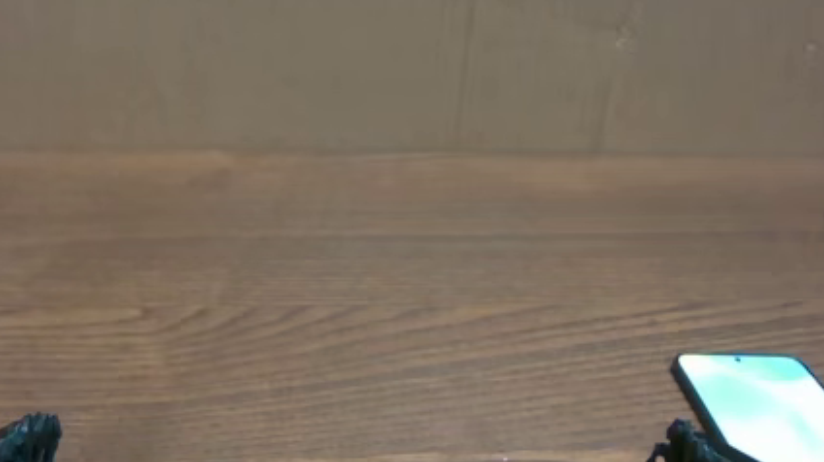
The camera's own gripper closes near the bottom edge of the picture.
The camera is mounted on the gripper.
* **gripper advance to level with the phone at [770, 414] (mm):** 181
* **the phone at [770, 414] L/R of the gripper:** right
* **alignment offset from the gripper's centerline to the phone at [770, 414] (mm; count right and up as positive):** [209, -155]
